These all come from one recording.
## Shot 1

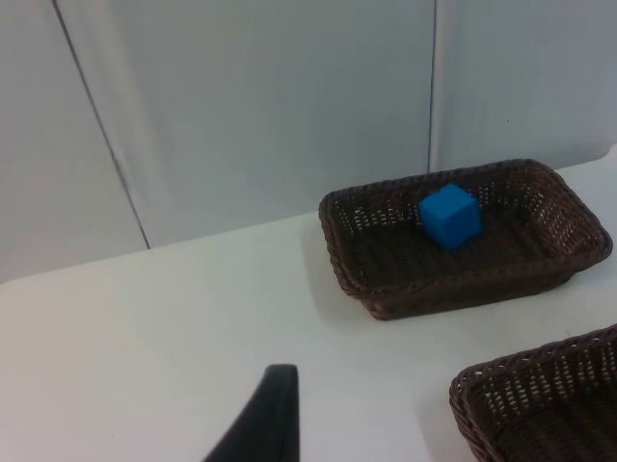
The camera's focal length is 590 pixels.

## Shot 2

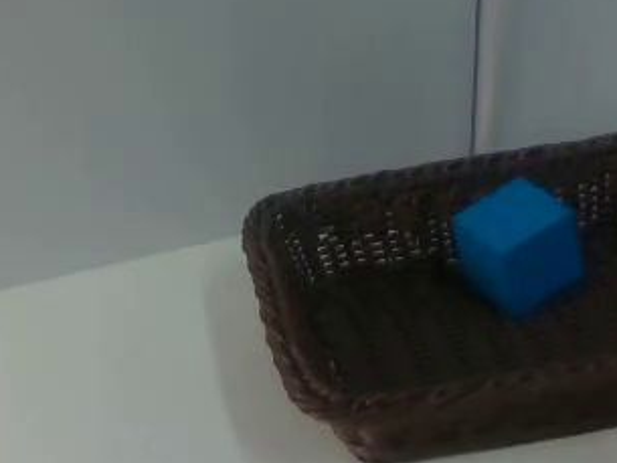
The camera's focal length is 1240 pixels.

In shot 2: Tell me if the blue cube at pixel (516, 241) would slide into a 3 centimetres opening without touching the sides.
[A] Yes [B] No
[B] No
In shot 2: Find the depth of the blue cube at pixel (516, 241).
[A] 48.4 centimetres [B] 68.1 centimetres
[B] 68.1 centimetres
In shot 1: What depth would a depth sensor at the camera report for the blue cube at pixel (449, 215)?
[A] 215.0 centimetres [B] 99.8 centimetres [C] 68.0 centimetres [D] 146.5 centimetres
[C] 68.0 centimetres
